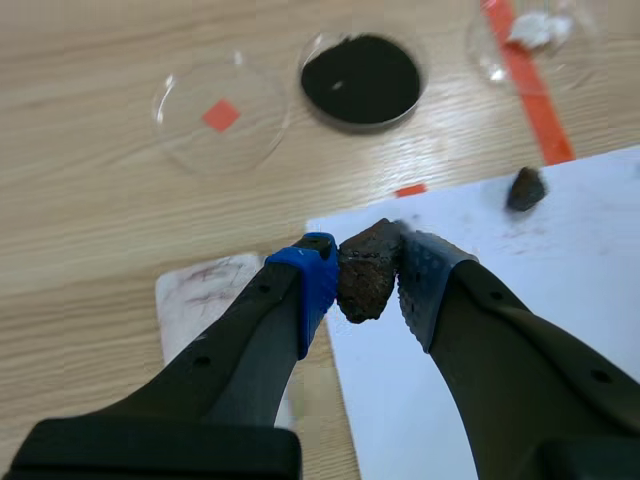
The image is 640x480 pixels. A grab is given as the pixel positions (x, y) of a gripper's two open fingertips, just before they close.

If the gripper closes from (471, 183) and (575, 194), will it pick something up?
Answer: Yes

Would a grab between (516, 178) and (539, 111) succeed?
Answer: No

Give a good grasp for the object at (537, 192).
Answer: [[497, 167], [548, 218]]

